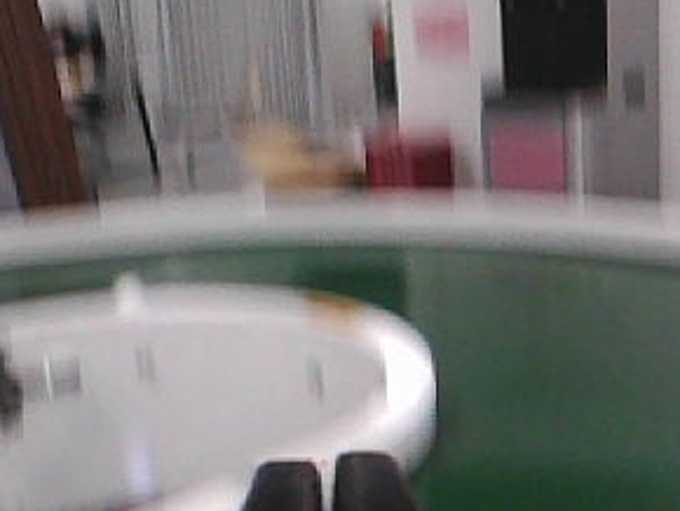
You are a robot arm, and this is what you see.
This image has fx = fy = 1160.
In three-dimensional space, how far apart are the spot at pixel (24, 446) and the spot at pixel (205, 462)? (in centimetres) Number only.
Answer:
18.4
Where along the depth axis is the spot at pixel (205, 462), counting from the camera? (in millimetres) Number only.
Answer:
1181
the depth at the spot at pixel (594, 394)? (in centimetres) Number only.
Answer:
98.1
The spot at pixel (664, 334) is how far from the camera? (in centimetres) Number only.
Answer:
113.4
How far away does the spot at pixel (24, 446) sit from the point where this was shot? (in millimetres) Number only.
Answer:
1175
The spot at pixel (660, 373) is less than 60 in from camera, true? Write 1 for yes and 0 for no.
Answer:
1
